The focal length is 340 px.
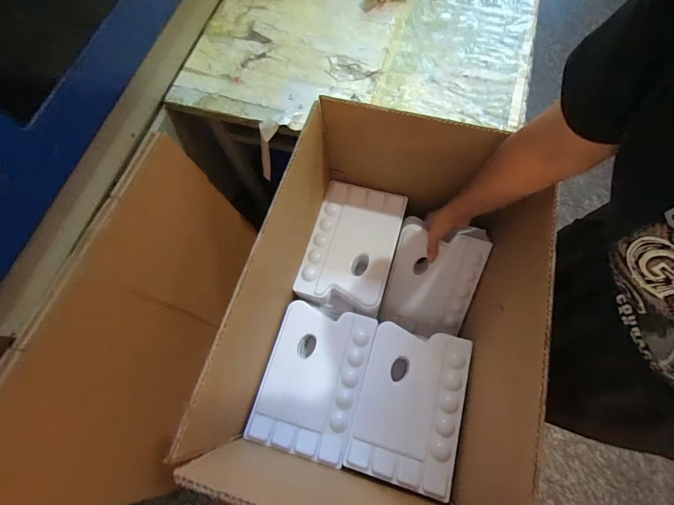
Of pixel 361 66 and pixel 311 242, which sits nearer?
pixel 311 242

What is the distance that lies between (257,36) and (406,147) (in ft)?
1.855

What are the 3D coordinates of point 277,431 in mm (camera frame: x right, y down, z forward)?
(-94, 281, 539)

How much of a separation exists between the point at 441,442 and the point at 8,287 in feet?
2.474

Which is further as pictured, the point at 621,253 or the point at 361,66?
the point at 361,66

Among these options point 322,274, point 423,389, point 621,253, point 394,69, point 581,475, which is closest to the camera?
point 621,253

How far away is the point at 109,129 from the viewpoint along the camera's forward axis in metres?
0.696

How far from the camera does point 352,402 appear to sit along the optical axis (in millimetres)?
563

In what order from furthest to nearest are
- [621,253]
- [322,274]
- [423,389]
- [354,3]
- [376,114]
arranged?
1. [354,3]
2. [322,274]
3. [423,389]
4. [376,114]
5. [621,253]

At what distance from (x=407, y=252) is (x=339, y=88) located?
41.4 cm

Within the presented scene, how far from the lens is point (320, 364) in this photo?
0.581m

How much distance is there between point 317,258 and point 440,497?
1.381 ft

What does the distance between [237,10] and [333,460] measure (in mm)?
1038

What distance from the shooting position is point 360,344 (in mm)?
595

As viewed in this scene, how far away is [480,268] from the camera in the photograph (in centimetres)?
63.4

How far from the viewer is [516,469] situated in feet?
1.707

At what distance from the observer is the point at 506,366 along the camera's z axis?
60.1 centimetres

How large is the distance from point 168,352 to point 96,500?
348 mm

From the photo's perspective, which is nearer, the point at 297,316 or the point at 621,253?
the point at 621,253

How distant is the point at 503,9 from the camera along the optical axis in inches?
33.47

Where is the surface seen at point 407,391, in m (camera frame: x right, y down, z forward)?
(0.117, 0.229, 0.568)

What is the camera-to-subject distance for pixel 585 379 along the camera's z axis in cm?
44.1

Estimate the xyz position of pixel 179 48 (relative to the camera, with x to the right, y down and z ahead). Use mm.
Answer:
(-379, -489, 824)
